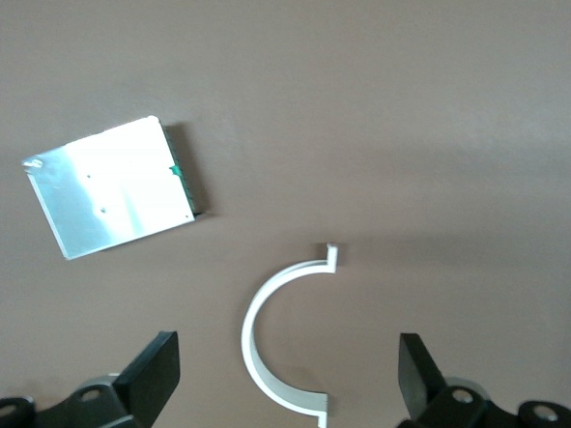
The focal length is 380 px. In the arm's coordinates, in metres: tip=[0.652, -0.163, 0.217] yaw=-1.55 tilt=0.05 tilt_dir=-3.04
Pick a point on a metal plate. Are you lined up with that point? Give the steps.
Metal plate: pixel (110, 187)
Where the gripper would land: (301, 242)
Gap right in the picture ≈ -0.172 m
Gap up in the picture ≈ 0.063 m
Picture right, in the arm's axes = (cos(yaw), sin(yaw)) = (cos(-1.55), sin(-1.55)) = (0.021, -1.000)
Picture up, in the arm's axes = (-sin(yaw), cos(yaw)) = (1.000, 0.021)
Move = gap right × picture right + gap up × picture up = -0.172 × (0.021, -1.000) + 0.063 × (1.000, 0.021) = (0.059, 0.173) m
New position = tip + move = (0.652, -0.163) + (0.059, 0.173) = (0.711, 0.010) m
Length of the move = √(0.059² + 0.173²) = 0.183 m
Lined up (within 0.02 m)? 0.183 ≥ 0.02, so no
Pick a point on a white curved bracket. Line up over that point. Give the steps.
White curved bracket: pixel (310, 403)
Where the gripper would land: (301, 242)
Gap right in the picture ≈ 0.006 m
Gap up in the picture ≈ -0.174 m
Picture right, in the arm's axes = (cos(yaw), sin(yaw)) = (cos(-1.55), sin(-1.55)) = (0.021, -1.000)
Picture up, in the arm's axes = (-sin(yaw), cos(yaw)) = (1.000, 0.021)
Move = gap right × picture right + gap up × picture up = 0.006 × (0.021, -1.000) + (-0.174) × (1.000, 0.021) = (-0.174, -0.010) m
New position = tip + move = (0.652, -0.163) + (-0.174, -0.010) = (0.478, -0.173) m
Length of the move = √((-0.174)² + (-0.010)²) = 0.174 m
Already lined up (within 0.02 m)? 0.174 ≥ 0.02, so no
